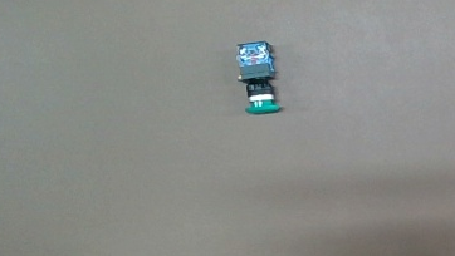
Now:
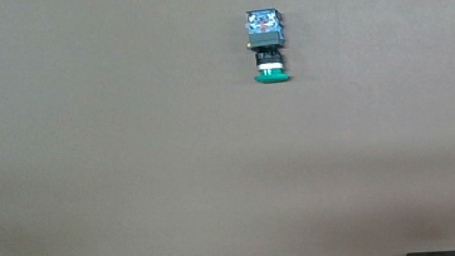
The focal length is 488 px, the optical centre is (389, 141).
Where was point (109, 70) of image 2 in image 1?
[102, 103]
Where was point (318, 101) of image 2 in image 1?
[309, 131]
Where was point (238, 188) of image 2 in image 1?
[229, 219]
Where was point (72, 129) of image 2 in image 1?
[63, 162]
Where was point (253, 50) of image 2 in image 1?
[244, 82]
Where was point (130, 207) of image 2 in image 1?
[120, 240]
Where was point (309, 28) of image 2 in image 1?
[300, 59]
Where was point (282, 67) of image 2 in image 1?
[272, 98]
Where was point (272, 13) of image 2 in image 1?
[262, 45]
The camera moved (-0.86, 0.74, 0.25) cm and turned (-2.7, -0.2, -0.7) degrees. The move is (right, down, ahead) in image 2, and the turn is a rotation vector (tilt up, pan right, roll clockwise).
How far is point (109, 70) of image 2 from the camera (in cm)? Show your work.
Match in image 1: (102, 103)
Lens distortion: small
Corrected for the turn = (102, 103) rotated by (2.7, 0.2, 0.7) degrees = (103, 76)
Shift in x = 103 − 109 = -6 px, too small to triangulate
Estimated depth ≈ 57.0 cm
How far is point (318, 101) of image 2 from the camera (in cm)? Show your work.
Match in image 1: (309, 131)
Lens distortion: small
Corrected for the turn = (309, 131) rotated by (2.7, 0.2, 0.7) degrees = (311, 107)
Shift in x = 311 − 318 = -7 px, too small to triangulate
Estimated depth ≈ 57.8 cm
